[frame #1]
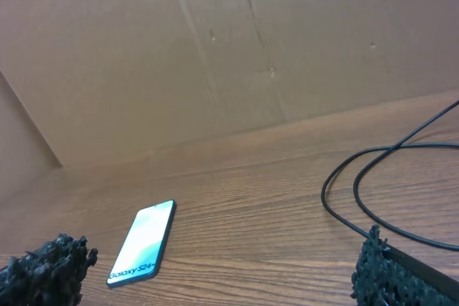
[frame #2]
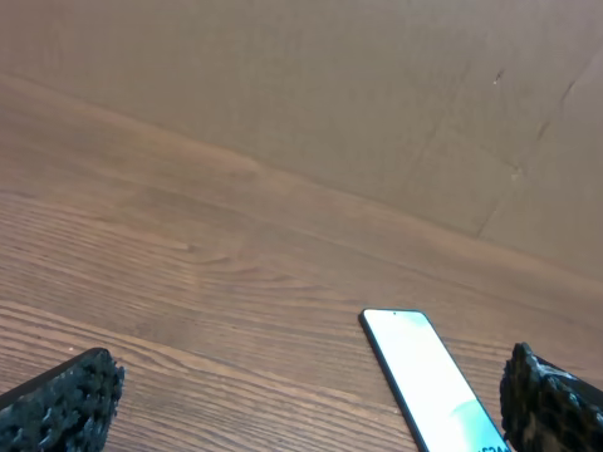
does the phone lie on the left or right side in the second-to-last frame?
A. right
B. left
B
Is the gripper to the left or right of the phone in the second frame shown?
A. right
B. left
B
